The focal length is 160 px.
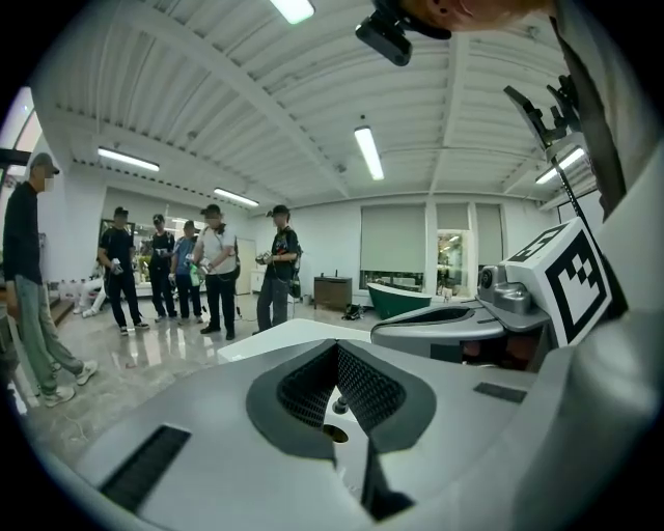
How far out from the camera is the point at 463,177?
251.6cm

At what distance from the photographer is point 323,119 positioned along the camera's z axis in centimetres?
164.0

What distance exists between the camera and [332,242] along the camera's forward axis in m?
4.199

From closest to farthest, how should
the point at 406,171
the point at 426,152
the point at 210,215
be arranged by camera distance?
the point at 210,215 → the point at 426,152 → the point at 406,171

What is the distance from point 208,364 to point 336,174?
3.611 meters

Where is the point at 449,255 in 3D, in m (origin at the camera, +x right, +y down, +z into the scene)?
(2.670, -0.181, 3.174)

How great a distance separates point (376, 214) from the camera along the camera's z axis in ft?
12.590

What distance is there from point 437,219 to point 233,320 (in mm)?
4456

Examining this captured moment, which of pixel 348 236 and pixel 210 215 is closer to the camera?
pixel 210 215

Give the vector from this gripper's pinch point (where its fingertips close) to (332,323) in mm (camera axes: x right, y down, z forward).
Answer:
(-43, 1047, 2680)

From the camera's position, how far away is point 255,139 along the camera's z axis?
75.43 inches

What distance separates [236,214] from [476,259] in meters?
6.874

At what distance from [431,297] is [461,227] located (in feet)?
6.216

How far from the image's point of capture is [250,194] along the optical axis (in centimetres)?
385.1

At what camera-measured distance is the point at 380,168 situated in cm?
222.6

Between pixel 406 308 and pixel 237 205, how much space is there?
18.546 feet

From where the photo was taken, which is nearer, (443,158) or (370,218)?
(443,158)

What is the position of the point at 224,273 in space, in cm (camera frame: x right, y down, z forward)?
(-145.1, 13.1, 183.5)

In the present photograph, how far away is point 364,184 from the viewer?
11.151 feet

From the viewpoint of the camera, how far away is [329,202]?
4.220 meters

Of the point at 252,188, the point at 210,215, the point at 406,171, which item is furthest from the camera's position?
the point at 252,188

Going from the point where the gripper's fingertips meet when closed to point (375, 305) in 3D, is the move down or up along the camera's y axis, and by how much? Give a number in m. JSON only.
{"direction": "down", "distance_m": 0.811}

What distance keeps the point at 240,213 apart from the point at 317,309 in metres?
4.106

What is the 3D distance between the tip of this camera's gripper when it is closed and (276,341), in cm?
98.7

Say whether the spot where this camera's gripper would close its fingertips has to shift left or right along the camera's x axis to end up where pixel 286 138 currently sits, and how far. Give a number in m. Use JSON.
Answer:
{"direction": "left", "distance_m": 0.732}

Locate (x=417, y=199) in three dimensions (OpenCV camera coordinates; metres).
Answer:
(1.988, -1.531, 3.365)

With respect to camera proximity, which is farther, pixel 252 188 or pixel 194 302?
pixel 252 188
